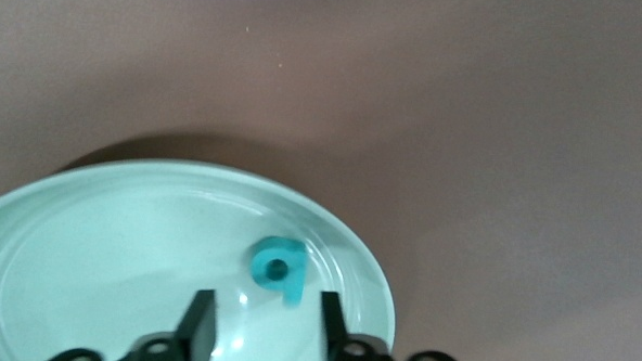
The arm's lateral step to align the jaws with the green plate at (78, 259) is 81 mm left.
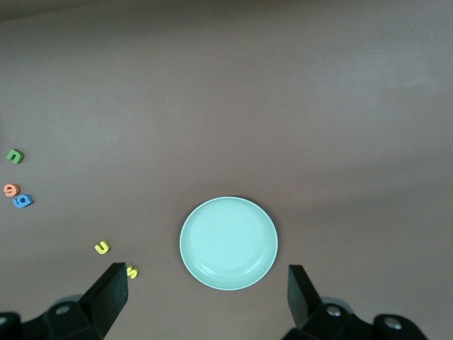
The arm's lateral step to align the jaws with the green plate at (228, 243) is 16 mm right.
